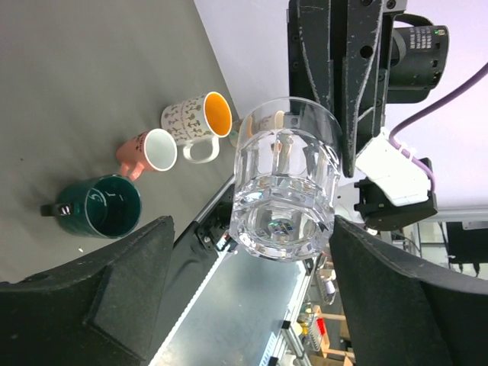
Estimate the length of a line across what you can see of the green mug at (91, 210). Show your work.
Real size ≈ 7.6 cm
Endpoints: (91, 178), (91, 235)
Size in pixels = 235 − 178 = 57 px
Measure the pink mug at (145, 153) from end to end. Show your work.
Real size ≈ 9.6 cm
Endpoints: (120, 161), (175, 145)
Size in pixels = √((175 − 120)² + (161 − 145)²) = 57 px
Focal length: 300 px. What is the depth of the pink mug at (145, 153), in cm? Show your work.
Depth = focal length × real size ÷ size in pixels = 300 × 9.6 ÷ 57 = 50.5 cm
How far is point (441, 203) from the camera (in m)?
0.828
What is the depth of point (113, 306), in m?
0.084
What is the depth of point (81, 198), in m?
0.380
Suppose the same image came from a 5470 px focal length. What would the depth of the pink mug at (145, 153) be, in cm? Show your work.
Depth = focal length × real size ÷ size in pixels = 5470 × 9.6 ÷ 57 = 921.3 cm
